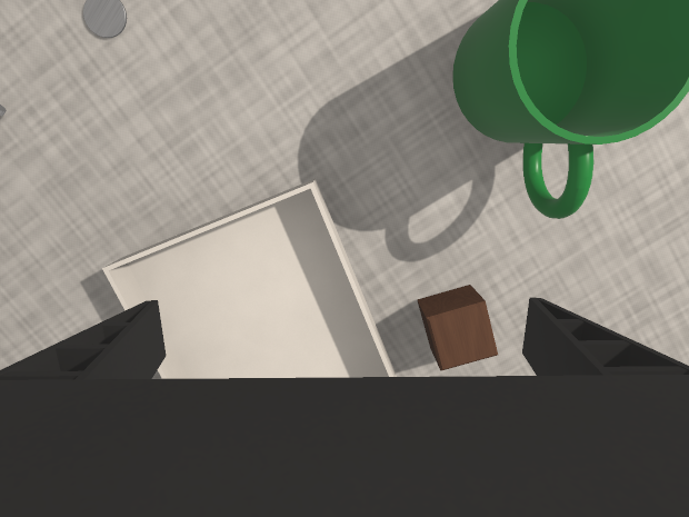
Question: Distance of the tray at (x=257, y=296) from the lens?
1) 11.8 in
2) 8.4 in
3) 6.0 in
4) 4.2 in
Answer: 1

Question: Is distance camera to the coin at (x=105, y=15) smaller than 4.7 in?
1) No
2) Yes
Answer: 1

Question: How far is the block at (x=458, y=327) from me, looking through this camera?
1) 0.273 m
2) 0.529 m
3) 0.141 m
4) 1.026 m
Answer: 1

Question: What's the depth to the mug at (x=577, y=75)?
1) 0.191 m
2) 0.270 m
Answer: 2

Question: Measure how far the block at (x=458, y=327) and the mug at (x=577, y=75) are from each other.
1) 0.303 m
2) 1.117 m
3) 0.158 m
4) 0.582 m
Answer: 3

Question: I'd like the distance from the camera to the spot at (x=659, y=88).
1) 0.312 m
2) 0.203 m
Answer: 2

